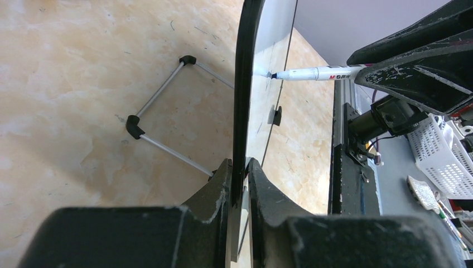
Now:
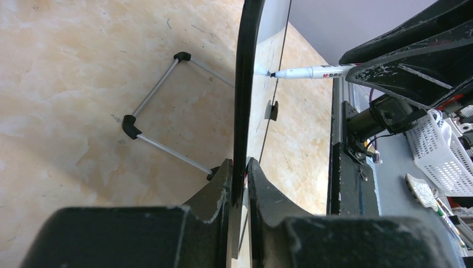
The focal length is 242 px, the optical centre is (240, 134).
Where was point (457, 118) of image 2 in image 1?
[459, 121]
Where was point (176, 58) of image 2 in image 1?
[182, 61]
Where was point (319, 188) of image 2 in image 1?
[320, 189]
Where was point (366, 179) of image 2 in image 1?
[367, 181]
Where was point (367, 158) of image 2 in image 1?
[369, 160]
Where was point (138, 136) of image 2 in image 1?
[141, 136]
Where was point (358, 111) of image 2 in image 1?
[360, 113]
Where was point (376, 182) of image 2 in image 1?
[378, 184]
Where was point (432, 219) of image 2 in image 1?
[434, 221]
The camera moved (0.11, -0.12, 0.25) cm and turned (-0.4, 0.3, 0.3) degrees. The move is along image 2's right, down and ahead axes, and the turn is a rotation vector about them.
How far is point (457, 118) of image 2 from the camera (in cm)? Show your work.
Same point in image 1: (459, 121)
Lens distortion: small
Corrected for the turn = (459, 121) rotated by (0.4, -0.3, -0.3) degrees = (457, 118)
Shift in x = 457 - 457 = 0 px, too small to triangulate
Estimated depth ≈ 131.0 cm
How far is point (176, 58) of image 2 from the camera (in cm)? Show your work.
Same point in image 1: (182, 61)
Lens distortion: small
Corrected for the turn = (182, 61) rotated by (0.4, -0.3, -0.3) degrees = (180, 59)
Shift in x = 180 - 176 = 4 px, too small to triangulate
Estimated depth ≈ 32.2 cm
